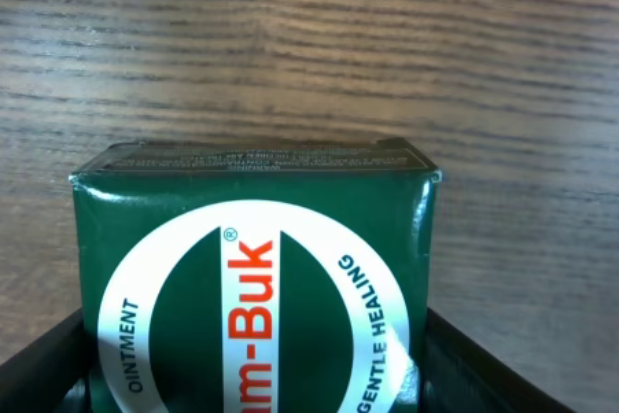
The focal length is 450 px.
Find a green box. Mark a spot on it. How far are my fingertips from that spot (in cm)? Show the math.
Where the fingertips would meet: at (254, 324), depth ~ 9.5 cm
Green box: at (253, 243), depth ~ 7.7 cm
Ahead = object depth - fingertip depth = 7.7 - 9.5 = -1.8 cm
Right of the fingertips ~ 0.0 cm
Down from the fingertips ~ -2.1 cm
Straight-line distance = sqrt(ahead**2 + right**2 + down**2) = sqrt((-1.8)**2 + 0.0**2 + (-2.1)**2) = 2.8 cm
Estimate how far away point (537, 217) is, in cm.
10.6
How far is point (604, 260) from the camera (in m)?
0.108
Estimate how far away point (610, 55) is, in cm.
9.8
